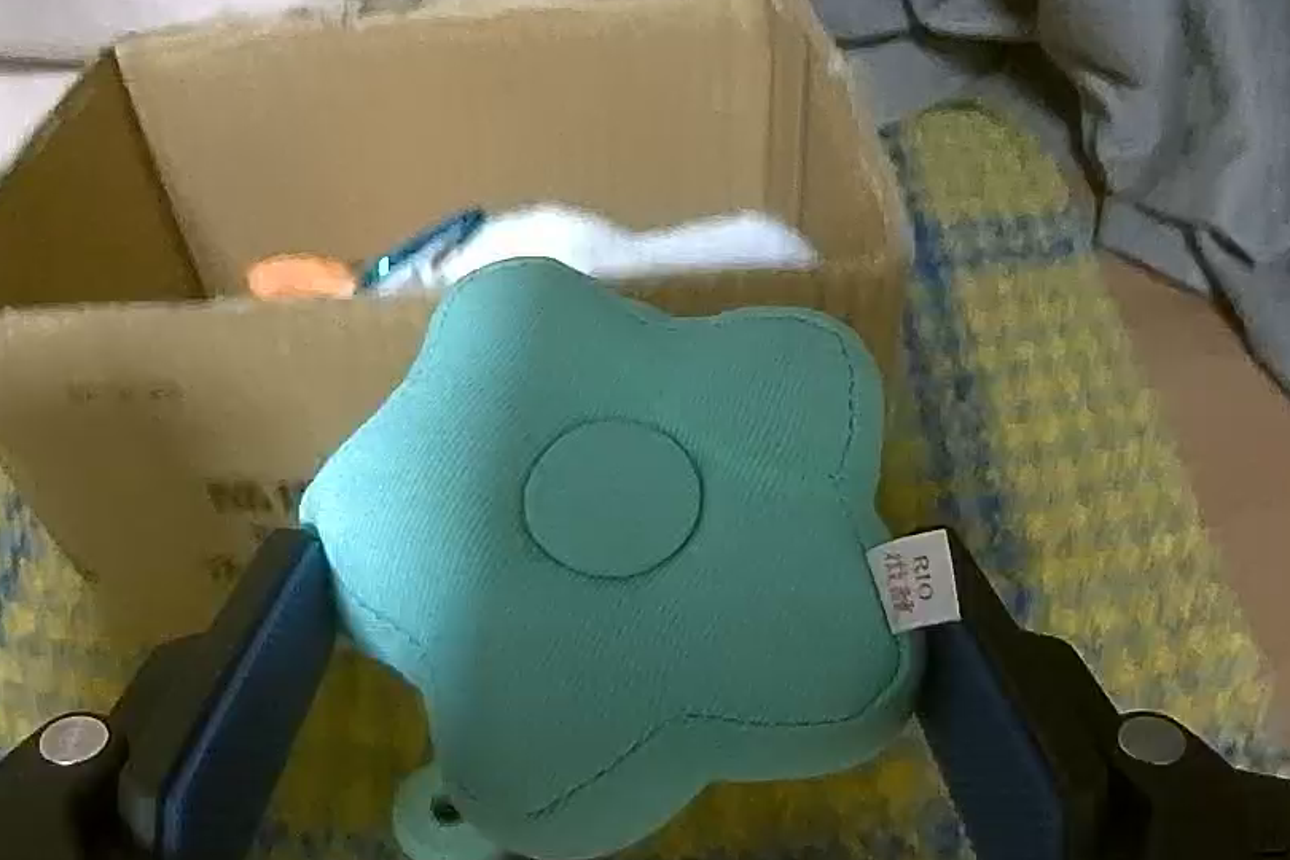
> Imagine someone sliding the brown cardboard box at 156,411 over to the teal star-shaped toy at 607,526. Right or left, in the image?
Right
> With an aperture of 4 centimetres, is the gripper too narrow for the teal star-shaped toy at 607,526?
Yes
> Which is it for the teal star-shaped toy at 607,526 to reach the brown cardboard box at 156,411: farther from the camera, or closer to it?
Farther
